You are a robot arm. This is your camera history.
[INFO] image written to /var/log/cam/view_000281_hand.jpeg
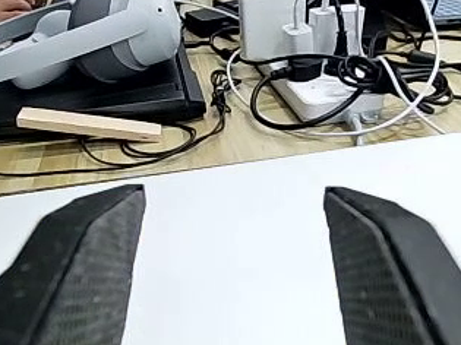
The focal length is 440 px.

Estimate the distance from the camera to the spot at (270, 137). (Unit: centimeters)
Its depth is about 43.7 cm.
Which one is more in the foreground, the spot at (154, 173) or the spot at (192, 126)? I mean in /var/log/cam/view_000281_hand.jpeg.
The spot at (154, 173), it seems.
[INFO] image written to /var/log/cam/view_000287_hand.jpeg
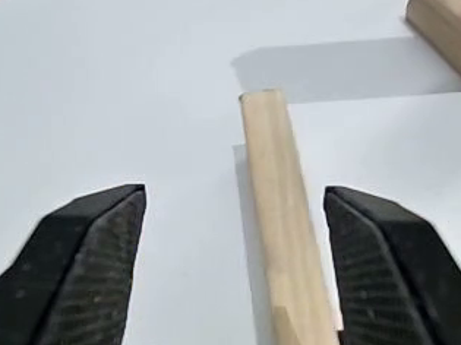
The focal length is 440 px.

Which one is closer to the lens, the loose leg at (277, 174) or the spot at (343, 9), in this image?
the loose leg at (277, 174)
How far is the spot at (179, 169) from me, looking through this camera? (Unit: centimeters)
It's 21.6 cm away.
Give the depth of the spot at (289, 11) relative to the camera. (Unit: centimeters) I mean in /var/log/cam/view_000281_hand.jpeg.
Roughly 50.2 cm.
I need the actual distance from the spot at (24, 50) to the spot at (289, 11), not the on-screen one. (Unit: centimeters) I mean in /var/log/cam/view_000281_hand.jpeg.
Around 28.1 cm.
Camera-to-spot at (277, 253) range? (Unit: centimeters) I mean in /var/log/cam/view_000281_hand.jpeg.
Maybe 28.8 cm.
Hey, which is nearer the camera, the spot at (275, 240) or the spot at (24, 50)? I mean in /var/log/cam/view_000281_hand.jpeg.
It looks like the spot at (275, 240) is nearer.
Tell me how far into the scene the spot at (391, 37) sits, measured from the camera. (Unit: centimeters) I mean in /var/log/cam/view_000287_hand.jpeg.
I'd say 23.5 cm.
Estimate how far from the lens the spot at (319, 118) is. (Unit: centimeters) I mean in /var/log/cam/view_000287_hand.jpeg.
Somewhere near 21.6 cm.
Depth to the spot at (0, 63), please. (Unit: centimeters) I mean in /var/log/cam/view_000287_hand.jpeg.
Estimated at 29.1 cm.
